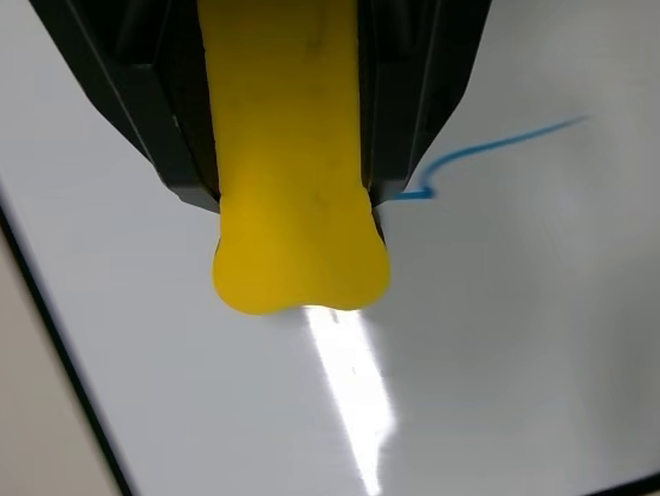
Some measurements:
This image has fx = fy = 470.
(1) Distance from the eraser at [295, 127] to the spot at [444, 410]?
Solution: 0.087 metres
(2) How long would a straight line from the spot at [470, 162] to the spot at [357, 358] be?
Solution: 0.059 metres
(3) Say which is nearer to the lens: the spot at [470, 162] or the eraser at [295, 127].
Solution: The eraser at [295, 127]
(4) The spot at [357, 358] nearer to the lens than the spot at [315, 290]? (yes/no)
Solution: No
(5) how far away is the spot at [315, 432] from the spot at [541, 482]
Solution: 0.063 metres
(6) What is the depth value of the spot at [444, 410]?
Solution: 0.125 metres
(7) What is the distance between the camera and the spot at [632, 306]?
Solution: 0.118 metres
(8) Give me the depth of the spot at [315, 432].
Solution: 0.130 metres
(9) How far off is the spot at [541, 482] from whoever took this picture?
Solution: 0.126 metres
